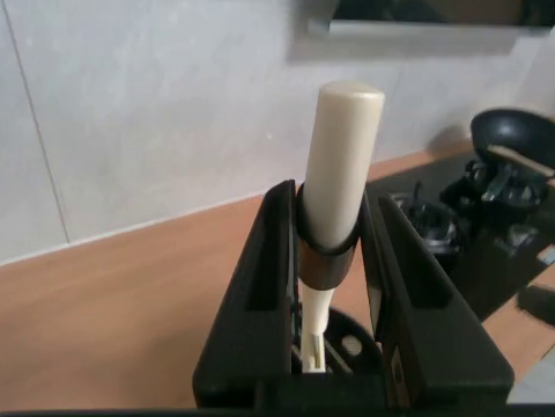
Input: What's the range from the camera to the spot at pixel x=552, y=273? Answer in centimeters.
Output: 68.2 centimeters
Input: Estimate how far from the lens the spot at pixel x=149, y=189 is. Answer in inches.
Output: 27.7 inches
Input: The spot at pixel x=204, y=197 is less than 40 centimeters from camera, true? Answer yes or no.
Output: no
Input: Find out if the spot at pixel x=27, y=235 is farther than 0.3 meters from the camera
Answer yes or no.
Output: yes
